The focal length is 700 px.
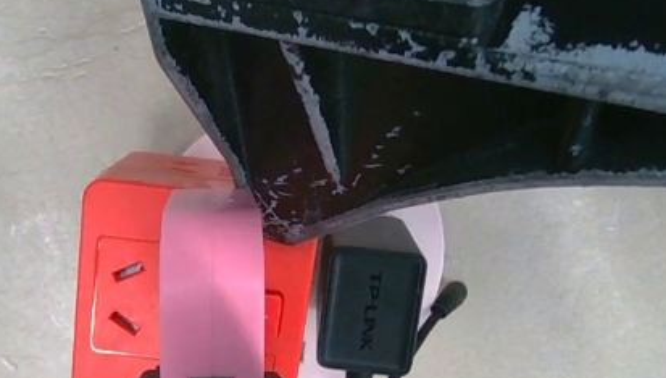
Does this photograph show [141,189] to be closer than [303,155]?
No

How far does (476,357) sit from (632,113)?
20.0 cm

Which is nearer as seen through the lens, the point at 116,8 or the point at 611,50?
the point at 611,50

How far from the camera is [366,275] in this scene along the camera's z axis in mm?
186

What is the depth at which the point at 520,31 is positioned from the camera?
0.086m

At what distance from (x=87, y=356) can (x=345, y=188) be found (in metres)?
0.085

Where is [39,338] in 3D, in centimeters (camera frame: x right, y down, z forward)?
(-11.5, 5.8, 25.6)

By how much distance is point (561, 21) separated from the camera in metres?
0.087

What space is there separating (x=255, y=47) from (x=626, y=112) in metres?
0.055

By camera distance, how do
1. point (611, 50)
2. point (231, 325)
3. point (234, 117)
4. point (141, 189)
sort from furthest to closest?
point (141, 189)
point (234, 117)
point (231, 325)
point (611, 50)

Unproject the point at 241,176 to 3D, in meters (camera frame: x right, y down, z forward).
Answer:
(-0.019, -0.002, 0.144)

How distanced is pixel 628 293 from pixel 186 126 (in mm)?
179

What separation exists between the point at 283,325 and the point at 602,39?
0.111 m

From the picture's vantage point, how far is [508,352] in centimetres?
28.1

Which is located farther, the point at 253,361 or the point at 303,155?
the point at 303,155

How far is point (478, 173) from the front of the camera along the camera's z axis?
0.370ft

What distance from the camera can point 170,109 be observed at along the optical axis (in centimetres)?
25.0

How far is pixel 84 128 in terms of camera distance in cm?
24.7

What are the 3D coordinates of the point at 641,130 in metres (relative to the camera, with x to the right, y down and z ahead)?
(0.038, -0.007, 0.095)

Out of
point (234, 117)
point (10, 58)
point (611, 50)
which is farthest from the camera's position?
point (10, 58)

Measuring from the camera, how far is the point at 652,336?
0.287 meters

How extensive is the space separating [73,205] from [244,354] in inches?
6.57

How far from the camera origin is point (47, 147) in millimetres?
246
